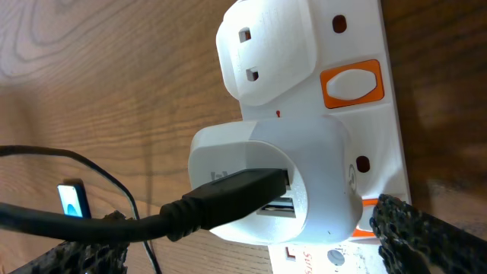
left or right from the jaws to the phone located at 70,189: left
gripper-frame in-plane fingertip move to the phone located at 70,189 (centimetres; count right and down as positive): [-23.1, 13.1]
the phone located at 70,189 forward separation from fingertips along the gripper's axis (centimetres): 19.7
